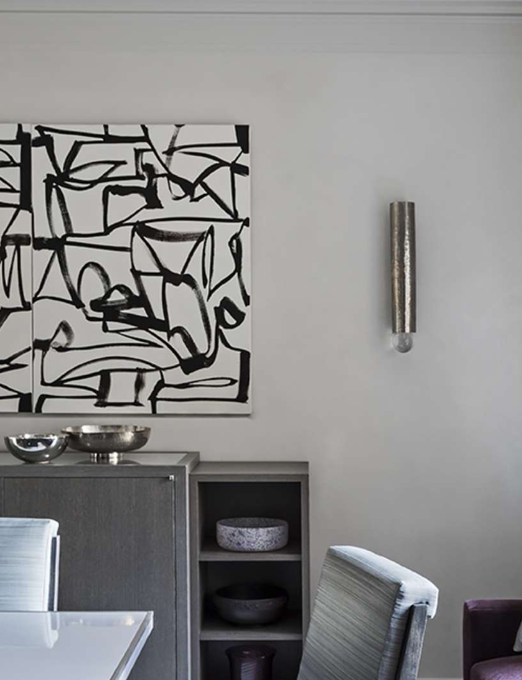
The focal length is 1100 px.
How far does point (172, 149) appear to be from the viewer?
12.9 ft

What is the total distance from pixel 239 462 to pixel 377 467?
50 centimetres

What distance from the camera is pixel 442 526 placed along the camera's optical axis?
3.88 m

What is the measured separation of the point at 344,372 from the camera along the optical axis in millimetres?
3905

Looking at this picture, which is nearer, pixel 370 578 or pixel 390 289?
pixel 370 578

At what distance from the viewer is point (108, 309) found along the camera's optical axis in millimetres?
3890

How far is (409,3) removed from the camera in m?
3.96

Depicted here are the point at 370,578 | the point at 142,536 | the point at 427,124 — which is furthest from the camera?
the point at 427,124

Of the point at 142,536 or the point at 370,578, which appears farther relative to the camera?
the point at 142,536

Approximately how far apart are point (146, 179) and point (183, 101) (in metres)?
0.30

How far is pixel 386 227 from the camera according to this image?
3.94 meters

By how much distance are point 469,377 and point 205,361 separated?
93 centimetres

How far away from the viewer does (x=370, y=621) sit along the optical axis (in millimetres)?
1857

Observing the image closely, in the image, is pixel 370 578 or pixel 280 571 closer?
pixel 370 578

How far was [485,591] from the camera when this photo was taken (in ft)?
12.7

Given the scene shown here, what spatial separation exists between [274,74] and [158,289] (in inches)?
33.5

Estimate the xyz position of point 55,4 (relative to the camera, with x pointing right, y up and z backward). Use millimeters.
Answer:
(-702, 1134, -3951)

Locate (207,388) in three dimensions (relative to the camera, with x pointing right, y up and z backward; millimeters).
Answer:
(-190, -172, -3878)

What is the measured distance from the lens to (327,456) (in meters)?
3.90

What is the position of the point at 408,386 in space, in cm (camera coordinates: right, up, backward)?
(52, -17, -390)

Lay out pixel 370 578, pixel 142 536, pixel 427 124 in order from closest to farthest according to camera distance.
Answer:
pixel 370 578 < pixel 142 536 < pixel 427 124

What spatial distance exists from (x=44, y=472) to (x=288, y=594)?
3.34 ft

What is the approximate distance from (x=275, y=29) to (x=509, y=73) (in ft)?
2.72
